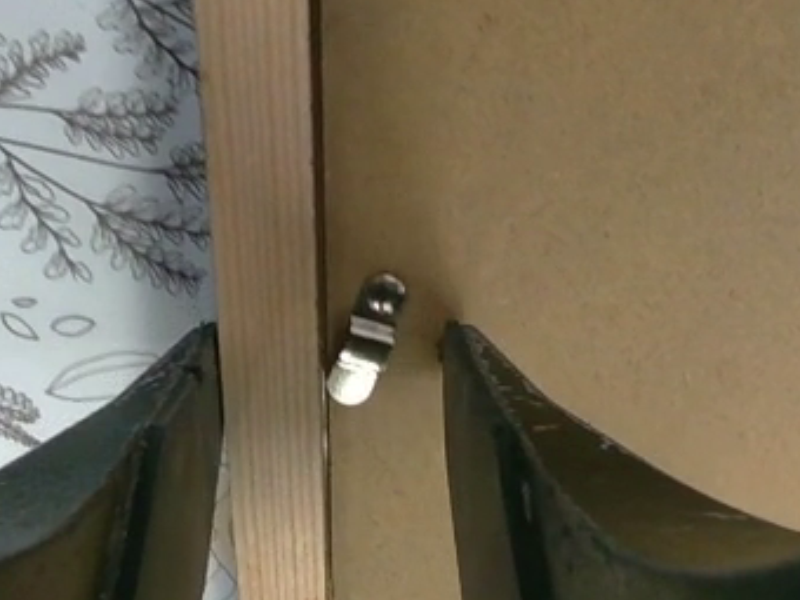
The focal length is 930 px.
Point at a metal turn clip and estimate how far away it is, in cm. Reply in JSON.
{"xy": [365, 349], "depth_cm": 15.1}
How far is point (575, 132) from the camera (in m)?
0.14
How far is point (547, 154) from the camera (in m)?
0.14
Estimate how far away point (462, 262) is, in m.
0.15
